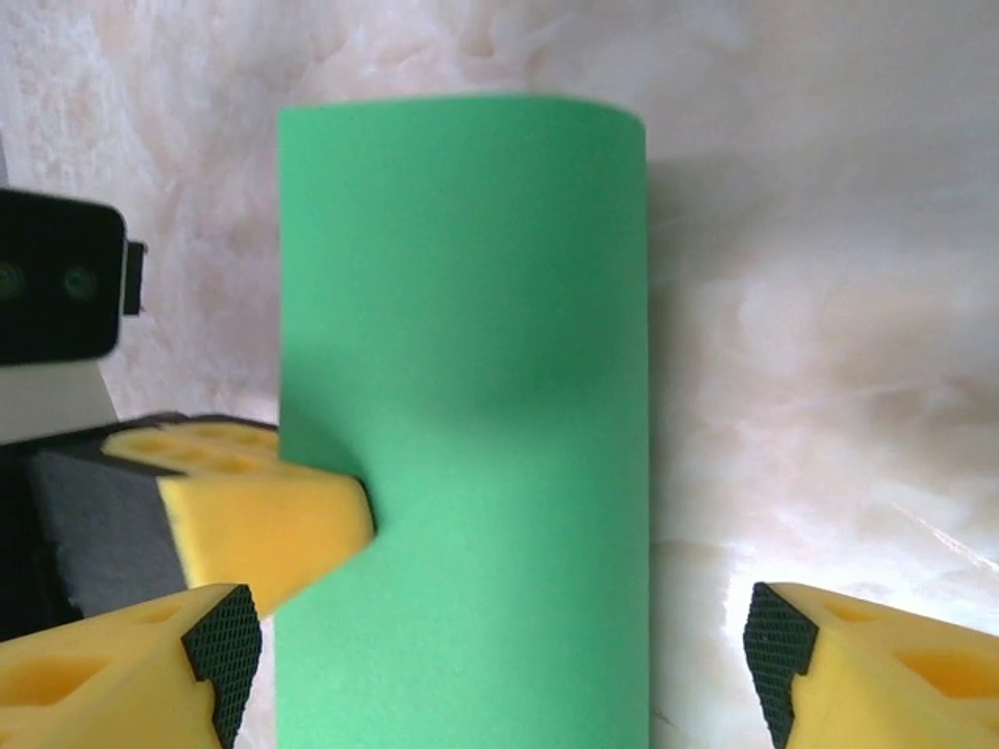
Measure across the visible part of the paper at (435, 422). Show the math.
Actual span ≈ 8.1 cm
Endpoints: (280, 422), (648, 422)
Apparent span = 648 - 280 = 368 px
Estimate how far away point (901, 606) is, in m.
0.120
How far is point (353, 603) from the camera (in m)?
0.134
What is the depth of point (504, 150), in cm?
11.1
